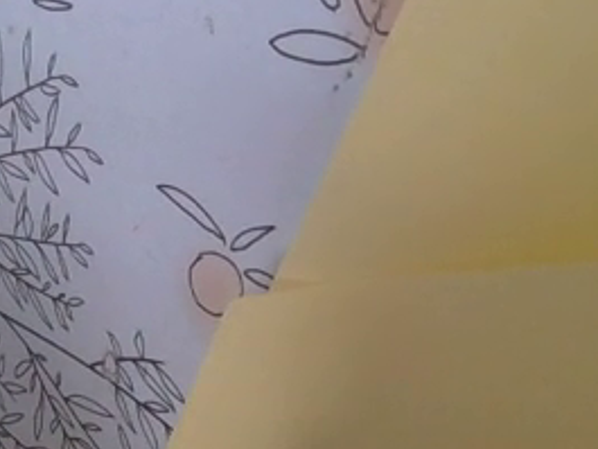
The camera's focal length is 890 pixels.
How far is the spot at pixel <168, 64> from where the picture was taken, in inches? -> 4.1 in
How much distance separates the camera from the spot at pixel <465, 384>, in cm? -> 8.1 cm
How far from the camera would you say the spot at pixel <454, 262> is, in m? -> 0.081 m
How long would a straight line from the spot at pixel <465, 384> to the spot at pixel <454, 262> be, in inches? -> 0.4 in
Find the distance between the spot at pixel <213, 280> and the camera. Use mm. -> 105 mm
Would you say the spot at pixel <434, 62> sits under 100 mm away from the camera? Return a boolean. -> True
